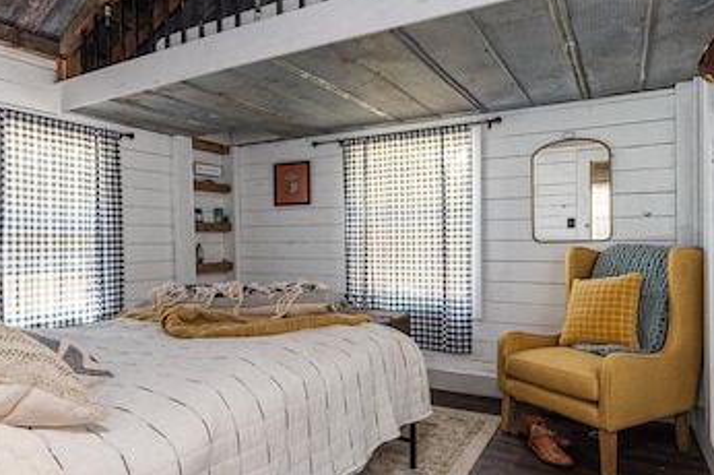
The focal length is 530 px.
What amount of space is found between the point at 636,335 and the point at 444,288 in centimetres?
137

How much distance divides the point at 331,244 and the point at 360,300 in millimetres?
571

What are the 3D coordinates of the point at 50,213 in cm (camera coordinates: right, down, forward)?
(-206, -16, 338)

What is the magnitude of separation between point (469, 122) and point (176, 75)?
213cm

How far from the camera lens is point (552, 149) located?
378cm

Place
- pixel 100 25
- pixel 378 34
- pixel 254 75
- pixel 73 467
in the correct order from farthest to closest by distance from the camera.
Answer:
pixel 100 25 > pixel 254 75 > pixel 378 34 > pixel 73 467

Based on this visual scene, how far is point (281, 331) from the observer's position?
7.92ft

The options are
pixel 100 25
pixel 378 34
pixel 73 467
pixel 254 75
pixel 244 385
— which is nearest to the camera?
pixel 73 467

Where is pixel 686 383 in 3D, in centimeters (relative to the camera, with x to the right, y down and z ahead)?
(166, 75, 283)

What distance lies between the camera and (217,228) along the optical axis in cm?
490

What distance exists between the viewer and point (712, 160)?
2.77 m

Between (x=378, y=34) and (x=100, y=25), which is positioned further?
(x=100, y=25)

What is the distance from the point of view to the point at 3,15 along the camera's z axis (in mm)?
3131

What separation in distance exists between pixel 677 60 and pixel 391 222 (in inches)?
83.9

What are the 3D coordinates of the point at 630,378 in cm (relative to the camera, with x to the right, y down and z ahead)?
(128, 67, 261)

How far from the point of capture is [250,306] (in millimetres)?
2751

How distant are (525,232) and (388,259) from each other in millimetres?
1066

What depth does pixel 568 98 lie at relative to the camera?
364 centimetres

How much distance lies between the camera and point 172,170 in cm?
437

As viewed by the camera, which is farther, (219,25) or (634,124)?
(634,124)

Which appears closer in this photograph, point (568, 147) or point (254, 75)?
point (254, 75)

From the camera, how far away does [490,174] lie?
4.00m

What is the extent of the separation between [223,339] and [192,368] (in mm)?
520
